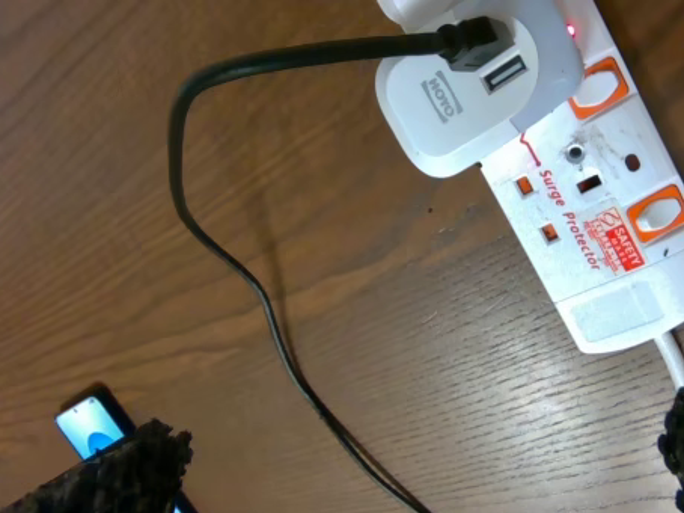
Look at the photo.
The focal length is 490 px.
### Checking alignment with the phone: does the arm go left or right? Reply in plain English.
Relative to the end effector, the phone falls on the left.

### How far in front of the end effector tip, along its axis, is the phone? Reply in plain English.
The axial distance from the jaws to the phone is 22.7 centimeters.

